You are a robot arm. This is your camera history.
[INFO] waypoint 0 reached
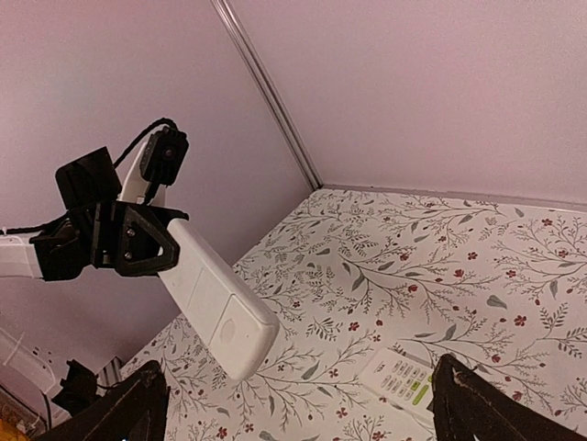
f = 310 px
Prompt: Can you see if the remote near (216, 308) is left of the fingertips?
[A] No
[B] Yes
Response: B

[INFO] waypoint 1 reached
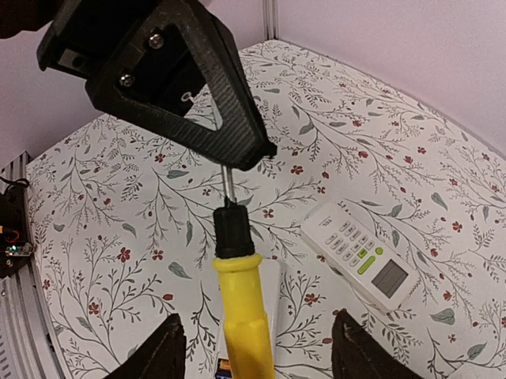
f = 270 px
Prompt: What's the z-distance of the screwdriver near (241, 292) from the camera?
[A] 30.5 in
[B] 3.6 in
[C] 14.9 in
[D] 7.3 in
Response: B

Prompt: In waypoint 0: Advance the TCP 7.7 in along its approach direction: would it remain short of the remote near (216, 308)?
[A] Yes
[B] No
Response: B

